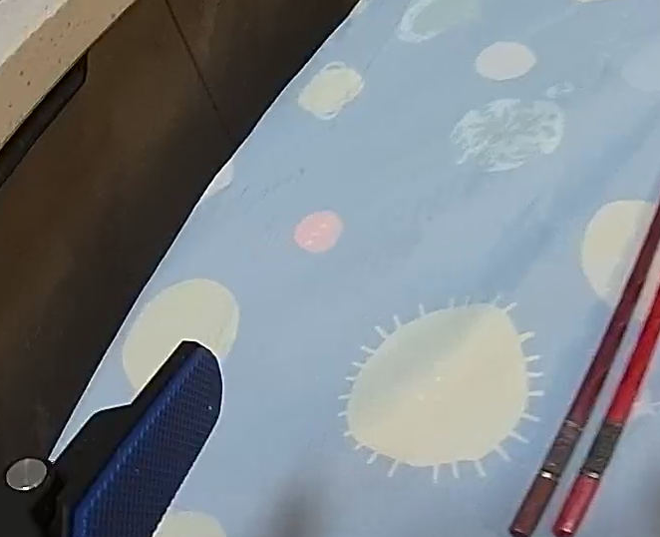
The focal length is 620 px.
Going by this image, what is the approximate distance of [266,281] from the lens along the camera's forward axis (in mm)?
252

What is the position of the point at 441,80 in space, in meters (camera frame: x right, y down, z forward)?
(0.055, -0.094, 0.294)

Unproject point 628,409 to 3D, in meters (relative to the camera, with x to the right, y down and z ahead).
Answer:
(0.093, 0.049, 0.179)

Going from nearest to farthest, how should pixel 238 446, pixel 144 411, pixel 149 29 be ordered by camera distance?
pixel 144 411
pixel 238 446
pixel 149 29

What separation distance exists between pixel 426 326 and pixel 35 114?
0.997 ft

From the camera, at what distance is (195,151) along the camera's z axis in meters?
0.55

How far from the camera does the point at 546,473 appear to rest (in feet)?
0.58

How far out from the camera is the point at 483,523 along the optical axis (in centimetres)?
17.5

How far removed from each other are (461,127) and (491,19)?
90 millimetres

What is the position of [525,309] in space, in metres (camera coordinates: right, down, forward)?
(0.069, 0.016, 0.211)

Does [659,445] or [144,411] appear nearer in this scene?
[144,411]

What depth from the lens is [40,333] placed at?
0.42m

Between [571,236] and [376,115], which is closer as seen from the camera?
[571,236]

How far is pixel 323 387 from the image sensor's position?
21.8 cm

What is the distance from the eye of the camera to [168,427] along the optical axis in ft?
0.33

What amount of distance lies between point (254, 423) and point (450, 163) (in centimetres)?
13.6

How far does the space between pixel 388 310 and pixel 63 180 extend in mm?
299

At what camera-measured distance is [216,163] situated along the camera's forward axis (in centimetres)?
57.9

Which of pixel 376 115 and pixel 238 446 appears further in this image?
pixel 376 115

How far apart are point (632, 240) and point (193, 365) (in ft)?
0.57

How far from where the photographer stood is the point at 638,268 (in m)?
0.20

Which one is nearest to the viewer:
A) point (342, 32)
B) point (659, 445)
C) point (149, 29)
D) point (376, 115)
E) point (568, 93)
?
point (659, 445)

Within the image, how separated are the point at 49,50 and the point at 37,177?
0.09 metres
